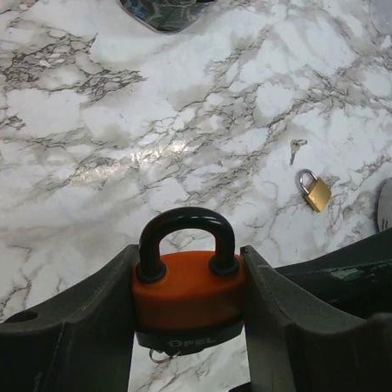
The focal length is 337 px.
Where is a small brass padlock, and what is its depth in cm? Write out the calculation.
Position in the image: (315, 191)
Endpoints: (298, 172), (326, 205)
Size in the image = √((326 − 298)² + (205 − 172)²) = 43 px
True size ≈ 5.9 cm
Distance from the camera = focal length × true size ÷ size in the image = 337 × 5.9 ÷ 43 = 46.2 cm
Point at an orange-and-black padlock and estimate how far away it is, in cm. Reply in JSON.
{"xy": [187, 296], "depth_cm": 11.3}
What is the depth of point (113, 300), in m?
0.099
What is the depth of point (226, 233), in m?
0.107
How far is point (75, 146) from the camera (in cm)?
29.7
